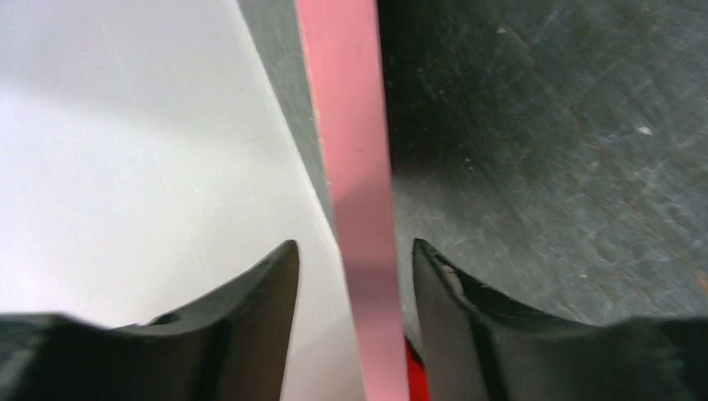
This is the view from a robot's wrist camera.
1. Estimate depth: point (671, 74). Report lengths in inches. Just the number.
6.6
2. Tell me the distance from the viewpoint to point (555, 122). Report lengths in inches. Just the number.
8.9
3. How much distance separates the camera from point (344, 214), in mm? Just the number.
122
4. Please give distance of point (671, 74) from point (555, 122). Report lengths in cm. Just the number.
6.3
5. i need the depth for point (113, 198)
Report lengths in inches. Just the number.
23.3
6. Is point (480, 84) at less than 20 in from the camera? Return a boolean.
True
